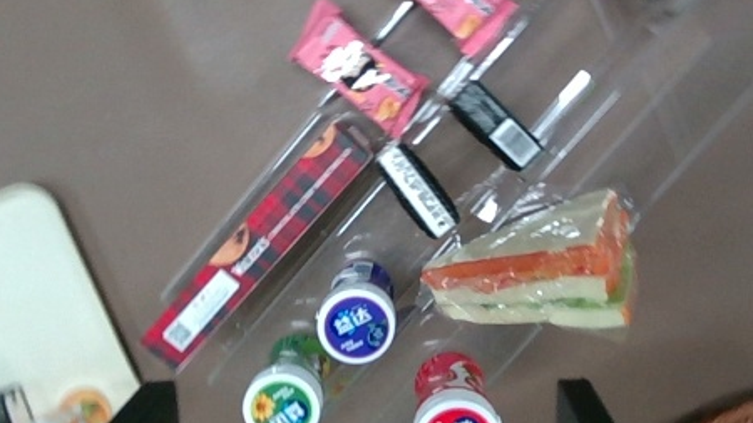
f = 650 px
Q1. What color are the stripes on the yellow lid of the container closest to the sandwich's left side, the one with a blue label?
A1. Its lid is white and blue, not yellow.

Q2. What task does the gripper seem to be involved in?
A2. It seems to be picking up or arranging packaged snacks and small containers in clear trays.

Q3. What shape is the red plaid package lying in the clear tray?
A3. It is a long, narrow rectangular box.

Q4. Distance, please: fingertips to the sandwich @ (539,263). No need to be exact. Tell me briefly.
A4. Around 251 millimetres, I'd say.

